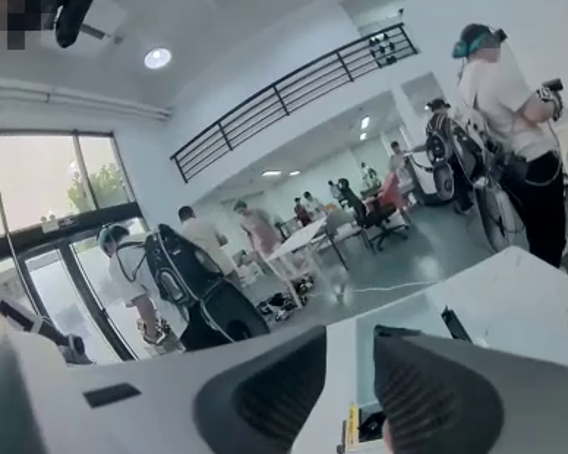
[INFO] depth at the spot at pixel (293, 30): 3.73 m.
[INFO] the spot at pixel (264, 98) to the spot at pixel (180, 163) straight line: 2.58 m.
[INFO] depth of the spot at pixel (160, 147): 5.29 m.
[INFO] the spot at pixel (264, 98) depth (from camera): 4.34 m.
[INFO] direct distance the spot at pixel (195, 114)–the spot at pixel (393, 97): 4.41 m.
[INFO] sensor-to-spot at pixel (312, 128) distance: 4.15 m.
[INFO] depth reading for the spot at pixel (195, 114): 4.93 m.
